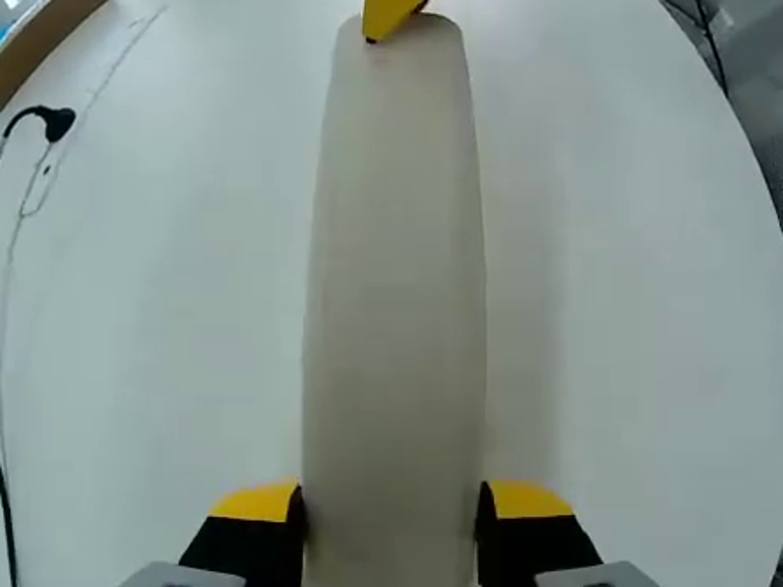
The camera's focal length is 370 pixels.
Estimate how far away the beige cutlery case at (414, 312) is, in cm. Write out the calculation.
Physical size: about 5.3 cm
Edge pixels: (306, 311), (486, 313)
Size in pixels = sqrt((486 - 306)^2 + (313 - 311)^2) = 180 px
Depth = focal length * physical size / size in pixels = 370 * 5.3 / 180 = 10.9 cm
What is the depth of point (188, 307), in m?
0.152
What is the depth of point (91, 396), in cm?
14.2
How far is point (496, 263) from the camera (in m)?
0.152
